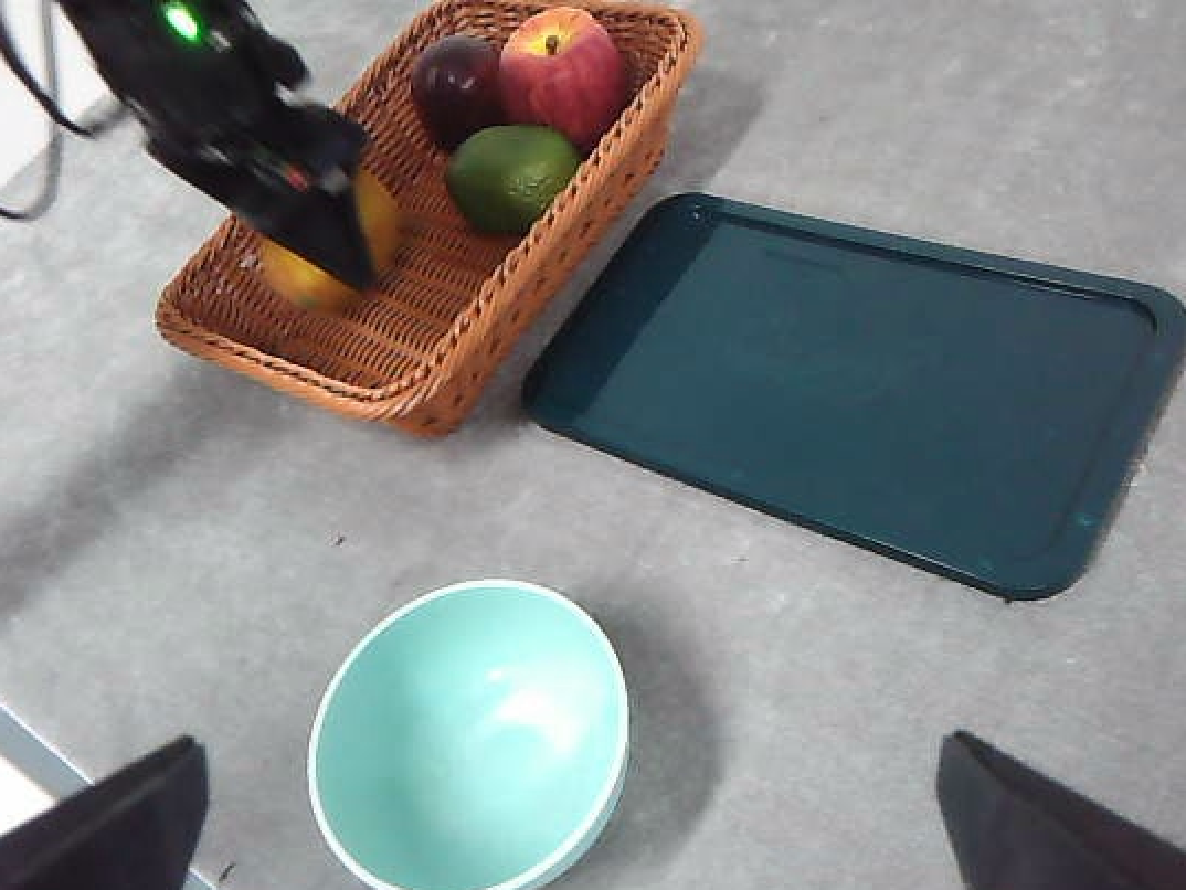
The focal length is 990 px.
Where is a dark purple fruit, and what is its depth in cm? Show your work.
Location: (456, 91)
Edges: (418, 110), (497, 66)
Size in the image = sqrt((497 - 418)^2 + (110 - 66)^2) = 90 px
True size: about 5.3 cm
Depth = focal length * true size / size in the image = 990 * 5.3 / 90 = 58.3 cm
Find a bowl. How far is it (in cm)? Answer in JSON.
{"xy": [469, 740], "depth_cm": 41.1}
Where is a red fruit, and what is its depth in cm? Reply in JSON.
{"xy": [559, 71], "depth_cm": 51.7}
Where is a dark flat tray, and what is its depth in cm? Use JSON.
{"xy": [866, 385], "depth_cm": 44.8}
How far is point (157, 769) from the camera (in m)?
0.111
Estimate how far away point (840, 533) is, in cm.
41.1
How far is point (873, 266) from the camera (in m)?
0.484
